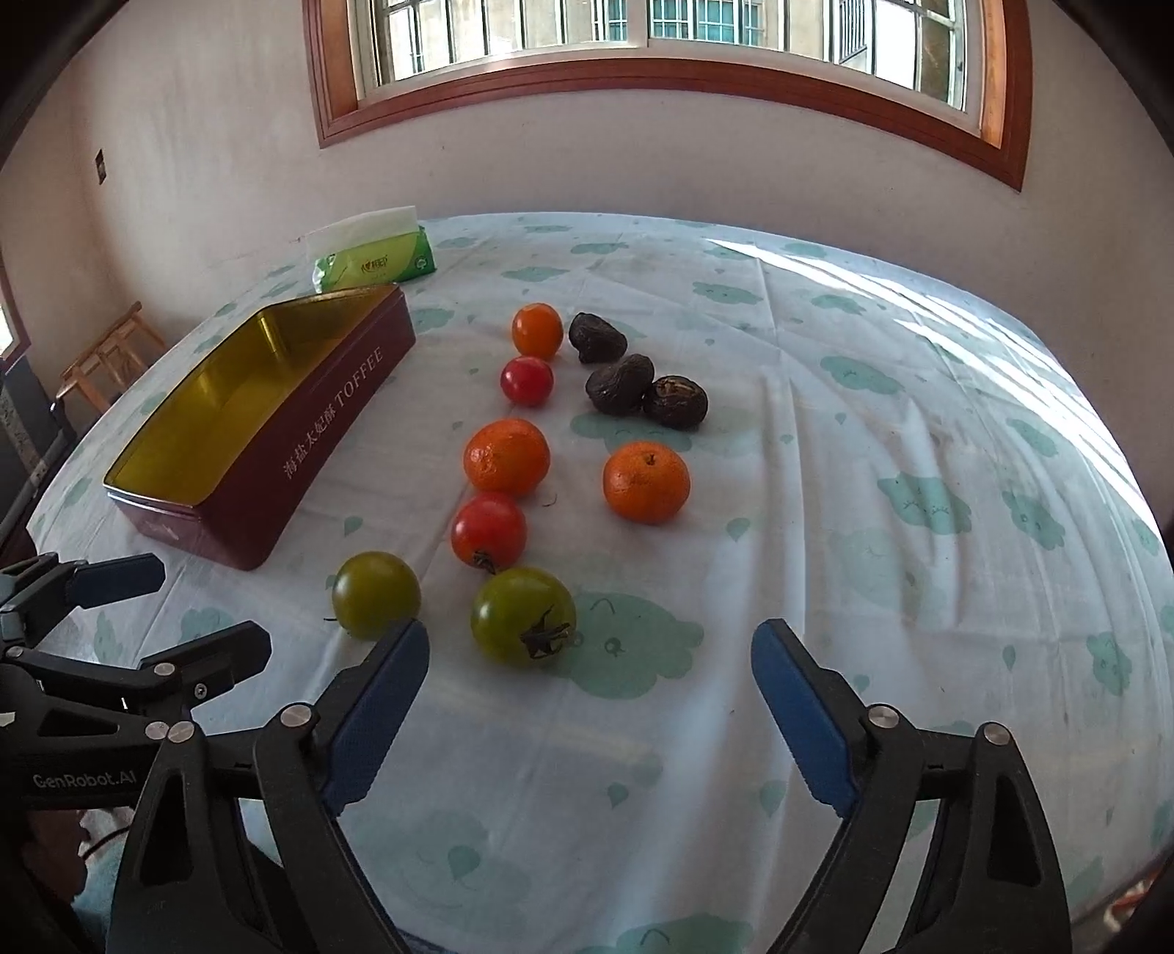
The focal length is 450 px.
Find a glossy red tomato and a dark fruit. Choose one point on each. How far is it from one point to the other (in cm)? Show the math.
Glossy red tomato: pixel (527, 379), depth ≈ 24.7 cm
Dark fruit: pixel (617, 389), depth ≈ 23.8 cm
Offset across the image ≈ 5.0 cm
Depth offset = 24.7 - 23.8 = 0.9 cm
Straight-line distance = sqrt(offset across the image^2 + depth offset^2) = sqrt(5.0^2 + 0.9^2) = 5.1 cm
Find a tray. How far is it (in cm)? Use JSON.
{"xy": [295, 389], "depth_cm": 20.6}
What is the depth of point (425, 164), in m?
0.74
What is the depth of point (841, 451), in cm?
22.9
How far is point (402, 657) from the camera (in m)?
0.09
